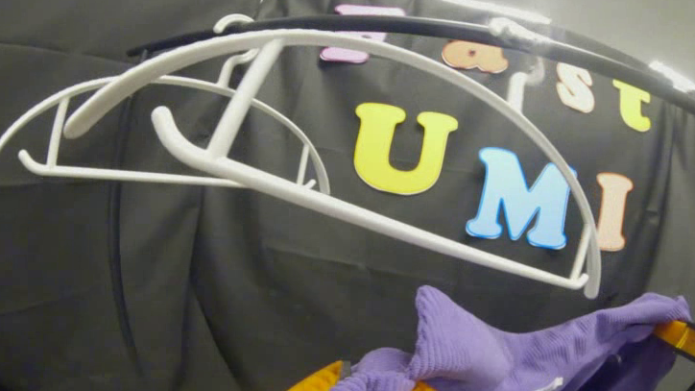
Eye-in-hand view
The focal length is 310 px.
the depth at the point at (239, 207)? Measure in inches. 36.8 in, roughly.
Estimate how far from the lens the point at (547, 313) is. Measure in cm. 82.3 cm from the camera.
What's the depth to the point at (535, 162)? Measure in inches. Approximately 34.6 in.
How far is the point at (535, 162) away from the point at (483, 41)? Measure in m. I'd say 0.864 m.
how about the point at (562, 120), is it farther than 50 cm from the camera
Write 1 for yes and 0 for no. 1
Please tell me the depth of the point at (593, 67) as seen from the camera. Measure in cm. Maybe 15.0 cm.
